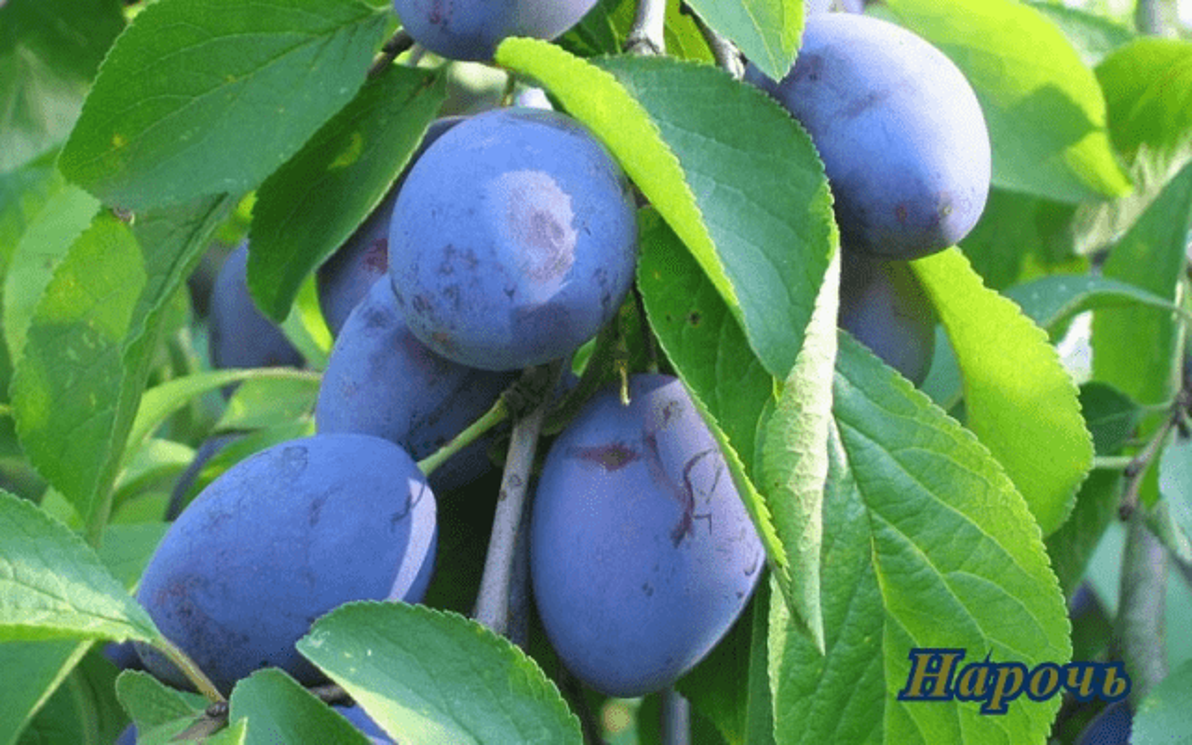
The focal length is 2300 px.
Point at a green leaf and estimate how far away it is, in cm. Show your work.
Pixel: (716, 375)
Opposite edges: (645, 211), (798, 606)
Size in pixels = √((798 − 645)² + (606 − 211)²) = 424 px
Real size ≈ 6.0 cm
Distance from the camera = focal length × real size / size in pixels = 2300 × 6.0 / 424 = 32.5 cm
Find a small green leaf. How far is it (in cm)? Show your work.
Pixel: (805, 453)
Opposite edges: (816, 647), (835, 259)
Size in pixels = √((835 − 816)² + (647 − 259)²) = 388 px
Real size ≈ 5.2 cm
Distance from the camera = focal length × real size / size in pixels = 2300 × 5.2 / 388 = 30.8 cm
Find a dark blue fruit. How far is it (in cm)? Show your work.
Pixel: (637, 542)
Opposite edges: (634, 695), (645, 375)
Size in pixels = √((645 − 634)² + (695 − 375)²) = 320 px
Real size ≈ 4.6 cm
Distance from the camera = focal length × real size / size in pixels = 2300 × 4.6 / 320 = 33.1 cm
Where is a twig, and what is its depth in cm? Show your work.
Pixel: (509, 518)
Opposite edges: (488, 626), (541, 369)
Size in pixels = √((541 − 488)² + (626 − 369)²) = 262 px
Real size ≈ 3.8 cm
Distance from the camera = focal length × real size / size in pixels = 2300 × 3.8 / 262 = 33.4 cm
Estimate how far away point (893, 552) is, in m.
0.327
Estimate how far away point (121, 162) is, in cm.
36.9
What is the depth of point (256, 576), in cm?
32.2
